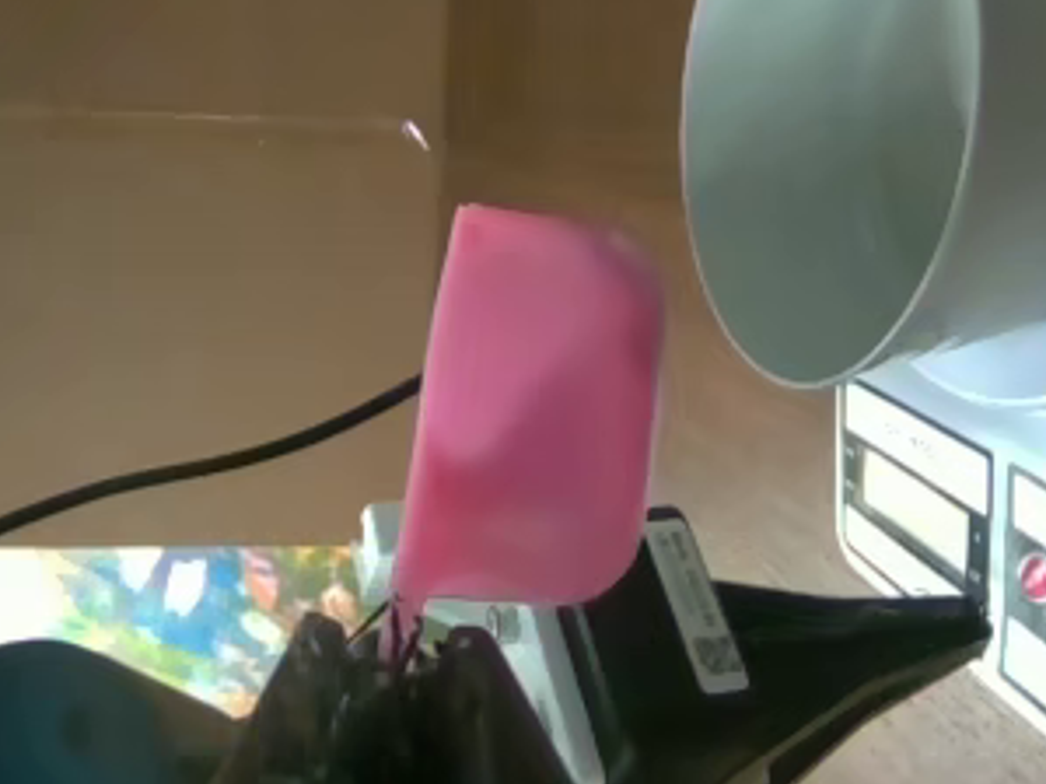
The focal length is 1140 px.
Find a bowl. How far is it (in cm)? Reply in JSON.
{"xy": [921, 68], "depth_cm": 26.6}
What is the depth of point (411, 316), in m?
1.080
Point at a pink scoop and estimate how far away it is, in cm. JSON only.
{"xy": [540, 400], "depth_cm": 10.6}
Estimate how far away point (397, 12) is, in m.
1.026
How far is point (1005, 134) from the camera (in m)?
0.183
